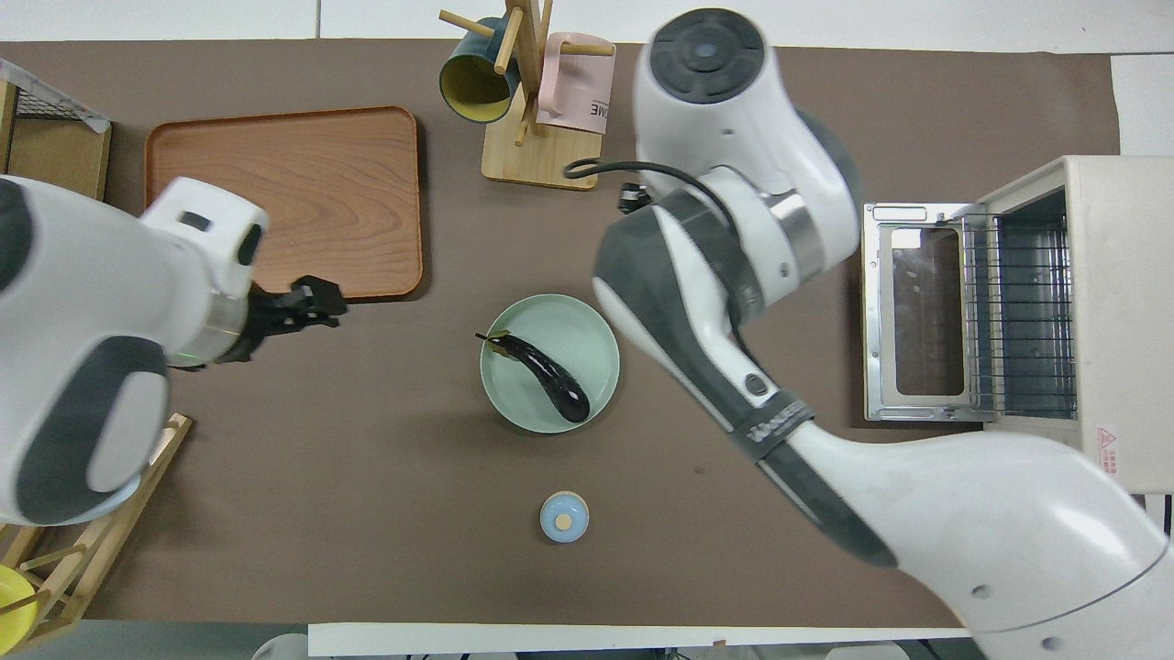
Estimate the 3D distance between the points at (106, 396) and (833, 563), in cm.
81.6
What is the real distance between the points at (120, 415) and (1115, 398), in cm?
85.7
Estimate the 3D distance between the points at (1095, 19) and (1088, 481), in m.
0.91
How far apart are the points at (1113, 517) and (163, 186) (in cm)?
105.9
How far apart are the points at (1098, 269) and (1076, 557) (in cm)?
50.3
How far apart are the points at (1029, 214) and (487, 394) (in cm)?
74.5
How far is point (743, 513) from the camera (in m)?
0.84
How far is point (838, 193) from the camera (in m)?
0.38
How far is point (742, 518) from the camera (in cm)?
83.8
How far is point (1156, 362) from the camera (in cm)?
65.3
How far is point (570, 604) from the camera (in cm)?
81.9
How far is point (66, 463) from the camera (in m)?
0.32
